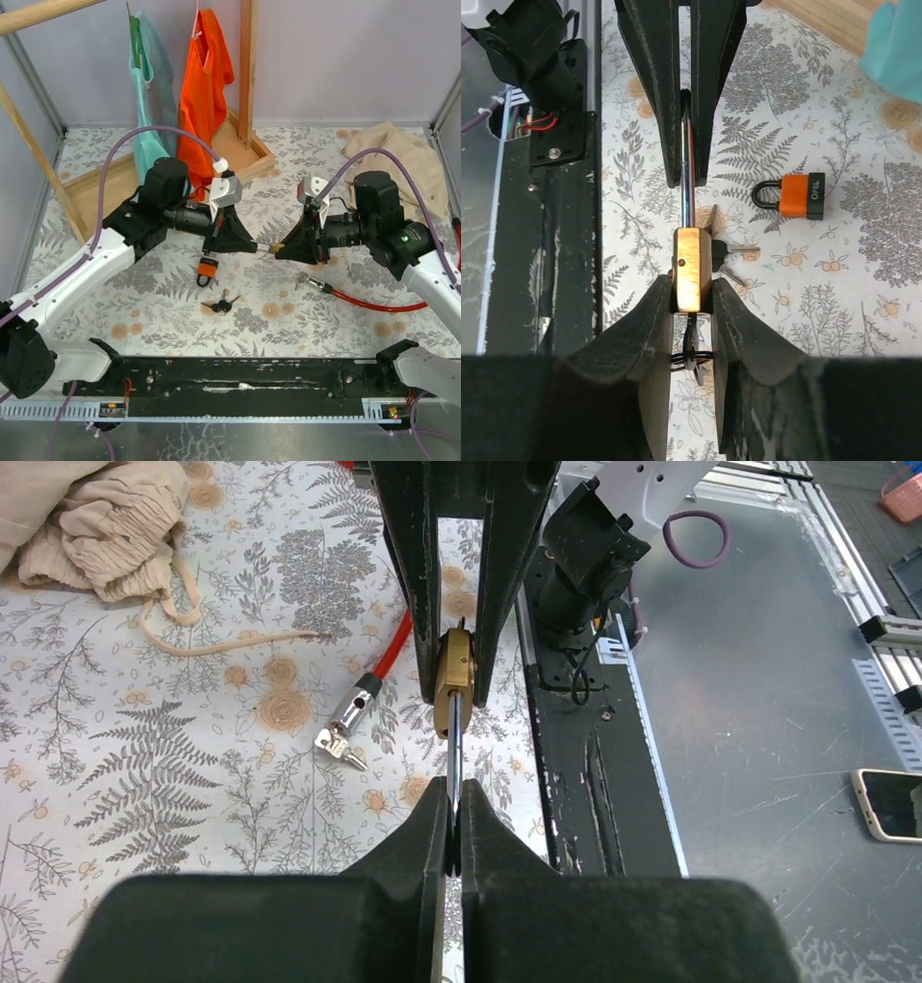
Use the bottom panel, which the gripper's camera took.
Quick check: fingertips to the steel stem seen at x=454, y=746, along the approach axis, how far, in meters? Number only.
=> 0.005
